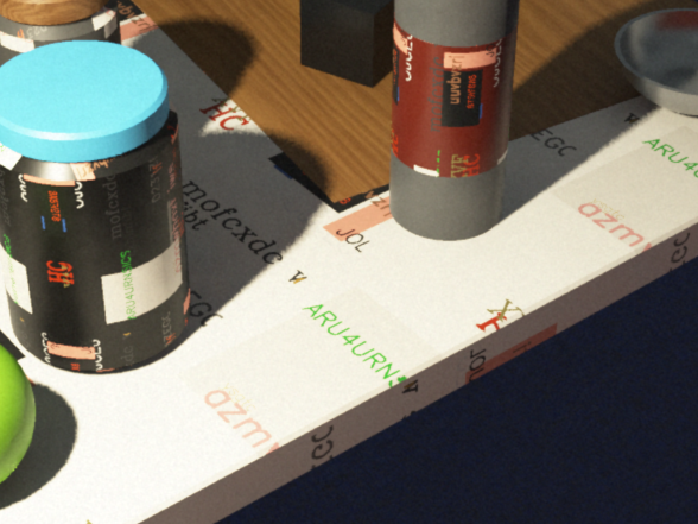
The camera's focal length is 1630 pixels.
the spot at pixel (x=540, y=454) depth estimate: 181.7cm
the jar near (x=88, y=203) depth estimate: 69.2cm
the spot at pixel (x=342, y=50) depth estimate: 94.5cm
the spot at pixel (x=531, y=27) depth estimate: 100.6cm
